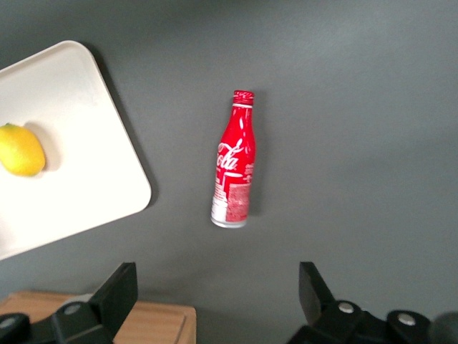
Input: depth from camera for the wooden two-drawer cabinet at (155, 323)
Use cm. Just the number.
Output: 43
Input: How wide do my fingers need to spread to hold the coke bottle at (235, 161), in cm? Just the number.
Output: 5
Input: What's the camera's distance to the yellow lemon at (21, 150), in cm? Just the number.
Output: 39
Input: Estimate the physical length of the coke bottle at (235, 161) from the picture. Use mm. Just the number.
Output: 183
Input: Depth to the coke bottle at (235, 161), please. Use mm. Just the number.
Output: 355
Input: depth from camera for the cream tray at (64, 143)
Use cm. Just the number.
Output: 42
